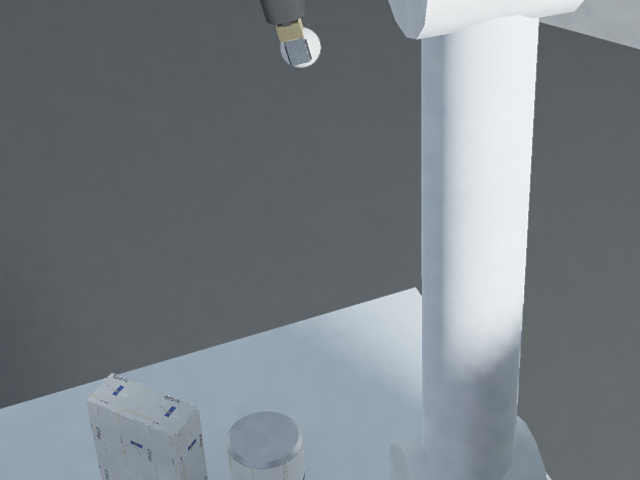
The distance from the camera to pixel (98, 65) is 3.68 meters.
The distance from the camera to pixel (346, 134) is 3.38 meters.
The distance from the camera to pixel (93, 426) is 1.28 meters.
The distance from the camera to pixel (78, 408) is 1.50 meters.
